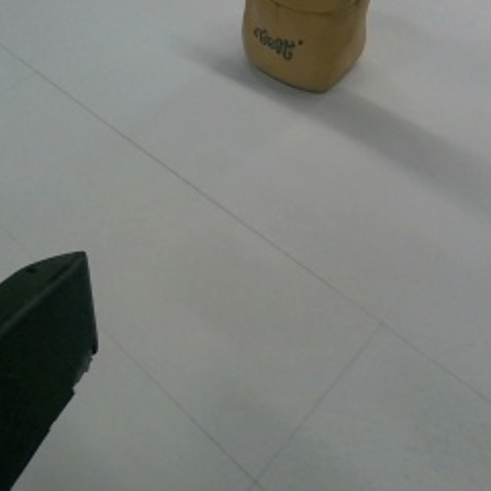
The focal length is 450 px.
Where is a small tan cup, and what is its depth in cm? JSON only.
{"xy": [303, 35], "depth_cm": 26.8}
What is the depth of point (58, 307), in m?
0.077
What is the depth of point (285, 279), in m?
0.232
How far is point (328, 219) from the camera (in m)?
0.250
